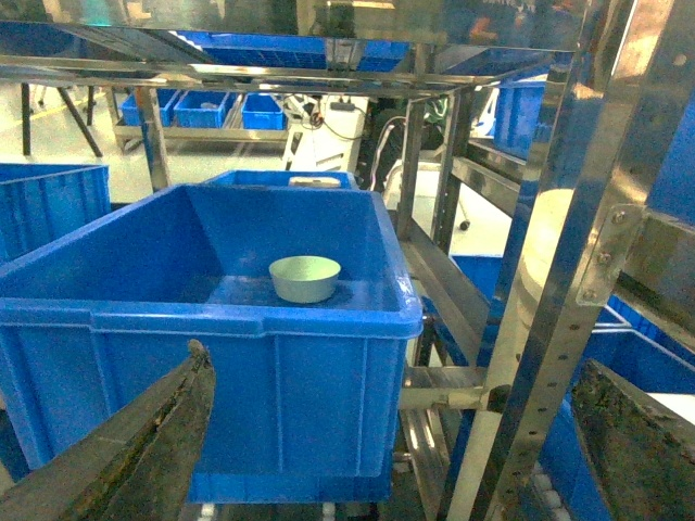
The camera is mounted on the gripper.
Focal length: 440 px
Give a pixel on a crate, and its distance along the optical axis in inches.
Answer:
<273, 359>, 12.8 inches
